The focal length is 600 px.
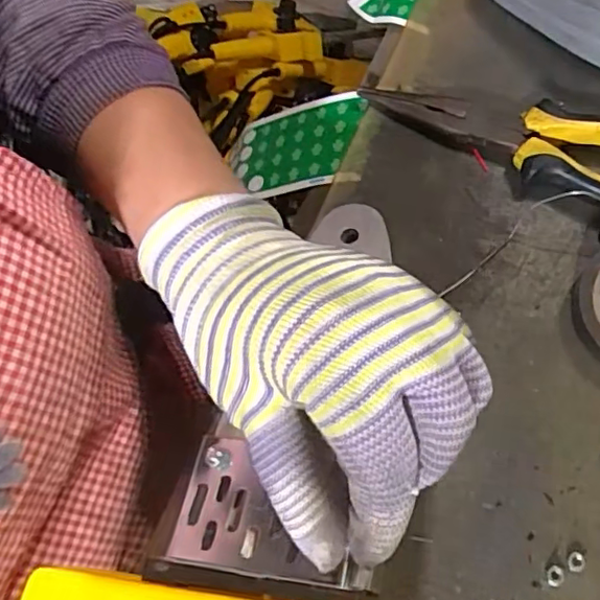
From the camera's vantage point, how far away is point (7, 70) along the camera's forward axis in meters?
0.290

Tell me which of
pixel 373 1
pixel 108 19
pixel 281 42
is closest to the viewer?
pixel 108 19

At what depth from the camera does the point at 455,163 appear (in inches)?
12.20

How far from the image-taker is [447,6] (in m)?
0.337

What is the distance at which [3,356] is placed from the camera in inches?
8.66

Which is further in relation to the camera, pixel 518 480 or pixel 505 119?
pixel 505 119

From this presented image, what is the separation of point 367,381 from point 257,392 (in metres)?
0.044

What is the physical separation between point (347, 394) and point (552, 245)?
163mm

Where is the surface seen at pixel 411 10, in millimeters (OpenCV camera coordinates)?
(68, -176, 342)

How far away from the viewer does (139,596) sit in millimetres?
230

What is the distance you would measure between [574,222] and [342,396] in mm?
180

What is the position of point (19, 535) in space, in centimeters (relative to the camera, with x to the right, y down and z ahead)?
(-9.3, 7.9, 24.8)

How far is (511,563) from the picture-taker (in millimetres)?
253

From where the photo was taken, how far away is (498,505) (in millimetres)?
261

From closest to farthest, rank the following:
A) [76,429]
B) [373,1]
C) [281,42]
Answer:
[76,429] → [373,1] → [281,42]

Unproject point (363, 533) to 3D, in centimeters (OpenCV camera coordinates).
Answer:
(2.2, 7.3, 20.3)

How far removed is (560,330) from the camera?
0.278 meters

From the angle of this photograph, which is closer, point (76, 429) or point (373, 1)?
point (76, 429)

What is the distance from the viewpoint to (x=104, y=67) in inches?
11.36

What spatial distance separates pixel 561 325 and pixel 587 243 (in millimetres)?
47

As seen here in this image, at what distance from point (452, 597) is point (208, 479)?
10.9 cm

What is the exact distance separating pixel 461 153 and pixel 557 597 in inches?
8.26

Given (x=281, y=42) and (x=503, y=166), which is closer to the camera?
(x=503, y=166)
